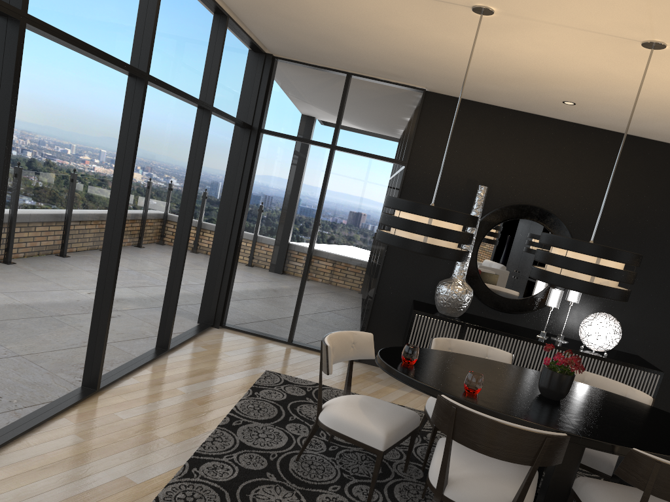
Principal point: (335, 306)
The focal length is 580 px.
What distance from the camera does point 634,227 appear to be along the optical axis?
5.42 meters

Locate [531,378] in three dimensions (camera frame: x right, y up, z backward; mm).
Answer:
(1256, -464, -3691)

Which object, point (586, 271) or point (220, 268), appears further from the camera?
point (220, 268)

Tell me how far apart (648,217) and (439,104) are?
7.29ft

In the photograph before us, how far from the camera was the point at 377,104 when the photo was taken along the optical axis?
18.1ft

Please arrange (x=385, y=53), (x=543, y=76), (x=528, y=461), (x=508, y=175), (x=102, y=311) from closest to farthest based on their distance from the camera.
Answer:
(x=528, y=461)
(x=102, y=311)
(x=543, y=76)
(x=385, y=53)
(x=508, y=175)

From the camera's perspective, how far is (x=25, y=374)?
3.08 m

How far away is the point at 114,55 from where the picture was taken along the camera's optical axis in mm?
3146

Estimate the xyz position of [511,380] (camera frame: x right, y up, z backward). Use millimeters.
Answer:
(1076, -455, -3524)

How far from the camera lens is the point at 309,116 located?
5613 millimetres

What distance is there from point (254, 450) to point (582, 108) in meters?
3.75

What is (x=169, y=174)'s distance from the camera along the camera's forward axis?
4189 millimetres

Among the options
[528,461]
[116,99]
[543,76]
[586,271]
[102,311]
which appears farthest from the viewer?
[543,76]

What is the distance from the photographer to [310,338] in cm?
599

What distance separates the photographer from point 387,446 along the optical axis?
10.3ft

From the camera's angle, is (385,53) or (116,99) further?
(385,53)

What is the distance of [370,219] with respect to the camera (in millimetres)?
5711

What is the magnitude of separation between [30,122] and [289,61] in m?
3.37

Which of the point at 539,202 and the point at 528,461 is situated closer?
the point at 528,461

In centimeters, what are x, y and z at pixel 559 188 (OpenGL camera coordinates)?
(211, 111, -545)

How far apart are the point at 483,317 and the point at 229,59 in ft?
10.9

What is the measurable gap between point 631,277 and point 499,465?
1205mm

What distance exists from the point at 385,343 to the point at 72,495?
12.1 feet
